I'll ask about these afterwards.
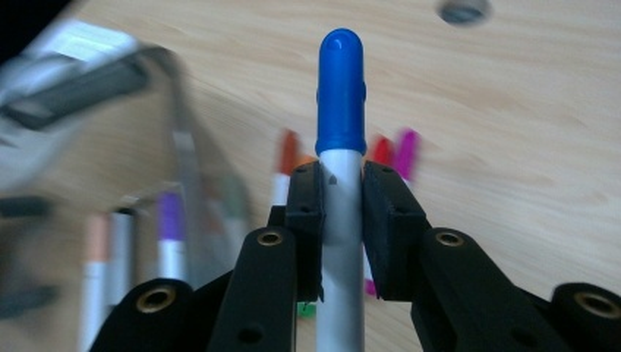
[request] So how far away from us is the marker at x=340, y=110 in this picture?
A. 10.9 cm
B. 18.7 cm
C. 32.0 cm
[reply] A.
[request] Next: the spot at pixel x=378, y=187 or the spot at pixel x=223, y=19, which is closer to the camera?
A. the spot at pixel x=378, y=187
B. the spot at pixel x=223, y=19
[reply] A.
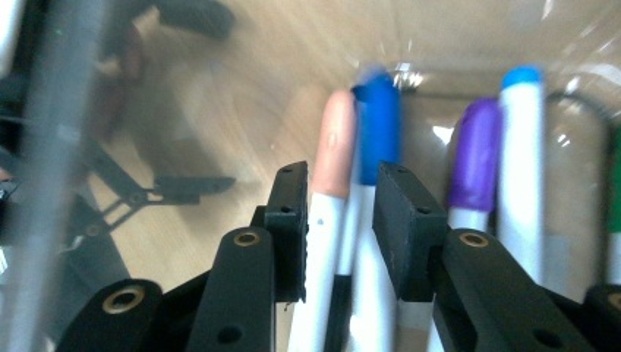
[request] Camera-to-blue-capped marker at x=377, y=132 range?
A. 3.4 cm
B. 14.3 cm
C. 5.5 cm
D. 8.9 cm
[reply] B.
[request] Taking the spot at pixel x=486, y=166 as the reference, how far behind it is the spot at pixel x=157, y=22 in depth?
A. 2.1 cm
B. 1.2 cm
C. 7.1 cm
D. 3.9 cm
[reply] C.
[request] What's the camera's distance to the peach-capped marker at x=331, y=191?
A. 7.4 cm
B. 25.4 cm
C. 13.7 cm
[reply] C.
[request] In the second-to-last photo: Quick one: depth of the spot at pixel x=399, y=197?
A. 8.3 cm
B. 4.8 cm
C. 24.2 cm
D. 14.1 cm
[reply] A.
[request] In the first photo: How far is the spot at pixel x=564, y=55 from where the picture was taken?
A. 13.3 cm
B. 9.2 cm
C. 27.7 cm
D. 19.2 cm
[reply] C.
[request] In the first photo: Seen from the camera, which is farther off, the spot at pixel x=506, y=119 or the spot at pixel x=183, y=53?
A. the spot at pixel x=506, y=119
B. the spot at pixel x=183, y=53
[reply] B.
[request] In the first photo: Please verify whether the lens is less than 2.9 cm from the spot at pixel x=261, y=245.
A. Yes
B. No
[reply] B.
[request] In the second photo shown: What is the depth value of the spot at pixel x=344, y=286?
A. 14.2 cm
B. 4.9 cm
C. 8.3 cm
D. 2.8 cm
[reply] A.
